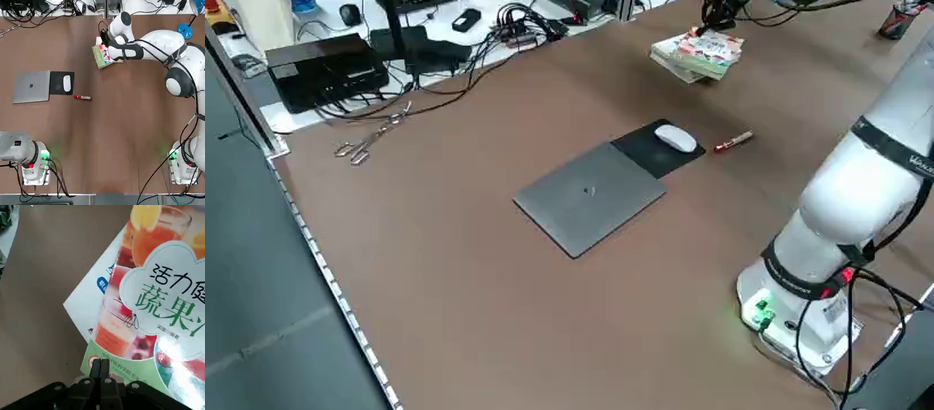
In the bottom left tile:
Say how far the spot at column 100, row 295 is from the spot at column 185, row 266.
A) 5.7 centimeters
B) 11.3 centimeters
B)

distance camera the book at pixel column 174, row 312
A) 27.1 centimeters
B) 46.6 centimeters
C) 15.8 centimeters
C)

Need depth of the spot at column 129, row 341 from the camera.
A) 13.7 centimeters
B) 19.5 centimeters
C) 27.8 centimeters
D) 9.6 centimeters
B)

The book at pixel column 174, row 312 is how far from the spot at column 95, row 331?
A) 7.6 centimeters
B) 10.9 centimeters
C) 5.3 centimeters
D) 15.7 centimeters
B)

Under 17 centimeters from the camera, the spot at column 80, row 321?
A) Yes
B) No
B)

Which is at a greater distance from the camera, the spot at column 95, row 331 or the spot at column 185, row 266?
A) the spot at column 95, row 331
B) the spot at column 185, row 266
A)

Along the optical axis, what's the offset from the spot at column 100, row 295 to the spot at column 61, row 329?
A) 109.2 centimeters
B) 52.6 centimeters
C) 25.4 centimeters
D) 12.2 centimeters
D)

